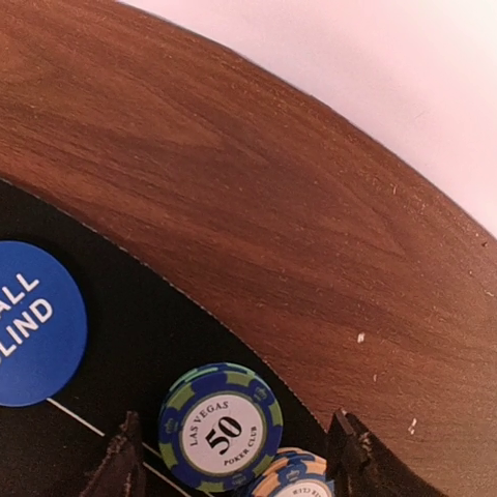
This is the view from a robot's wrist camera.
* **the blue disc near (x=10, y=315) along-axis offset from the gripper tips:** 0.3 inches.
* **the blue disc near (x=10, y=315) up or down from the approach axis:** Up.
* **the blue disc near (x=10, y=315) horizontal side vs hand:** Left.
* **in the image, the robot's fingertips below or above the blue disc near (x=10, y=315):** Below.
